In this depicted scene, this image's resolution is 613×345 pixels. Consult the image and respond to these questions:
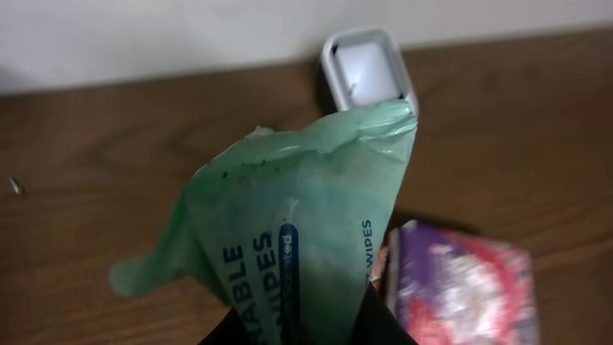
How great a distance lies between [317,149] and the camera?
0.091 meters

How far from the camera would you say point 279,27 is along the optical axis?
1.228 ft

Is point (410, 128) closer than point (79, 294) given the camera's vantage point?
Yes

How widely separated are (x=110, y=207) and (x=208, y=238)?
0.299 meters

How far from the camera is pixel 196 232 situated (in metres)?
0.080

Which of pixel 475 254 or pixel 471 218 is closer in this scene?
pixel 475 254

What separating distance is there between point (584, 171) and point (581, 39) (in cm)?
28.3

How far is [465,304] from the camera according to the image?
10.39 inches

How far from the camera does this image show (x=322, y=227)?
0.249 ft

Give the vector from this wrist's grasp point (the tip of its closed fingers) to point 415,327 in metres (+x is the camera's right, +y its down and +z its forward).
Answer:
(0.087, 0.092, 0.156)

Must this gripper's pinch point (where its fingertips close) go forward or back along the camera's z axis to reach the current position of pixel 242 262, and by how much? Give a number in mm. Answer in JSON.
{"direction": "back", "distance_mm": 23}

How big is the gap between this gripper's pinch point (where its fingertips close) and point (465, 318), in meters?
0.228

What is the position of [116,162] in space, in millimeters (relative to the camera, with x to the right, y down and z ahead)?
(-210, -12, 335)

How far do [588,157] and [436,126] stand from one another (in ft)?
0.743

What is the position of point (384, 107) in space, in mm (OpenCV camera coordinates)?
(26, -23, 108)

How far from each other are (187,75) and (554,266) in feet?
1.637

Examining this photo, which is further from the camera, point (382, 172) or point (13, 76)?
point (13, 76)

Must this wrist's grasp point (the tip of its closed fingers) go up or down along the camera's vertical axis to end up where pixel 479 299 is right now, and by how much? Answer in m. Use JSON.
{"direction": "down", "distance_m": 0.076}

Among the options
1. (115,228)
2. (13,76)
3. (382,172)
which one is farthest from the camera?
(13,76)

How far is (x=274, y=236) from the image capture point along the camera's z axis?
74 millimetres

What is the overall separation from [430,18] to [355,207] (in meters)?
0.438

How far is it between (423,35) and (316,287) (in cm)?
47.8

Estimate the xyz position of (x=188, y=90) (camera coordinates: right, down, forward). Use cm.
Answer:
(-15.1, -10.3, 38.6)

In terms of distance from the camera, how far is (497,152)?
414 millimetres

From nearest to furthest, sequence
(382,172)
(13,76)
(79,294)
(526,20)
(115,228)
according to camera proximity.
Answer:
(382,172)
(79,294)
(115,228)
(13,76)
(526,20)

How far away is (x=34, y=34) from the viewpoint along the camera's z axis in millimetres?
305

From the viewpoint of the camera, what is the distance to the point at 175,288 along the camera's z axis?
294 millimetres
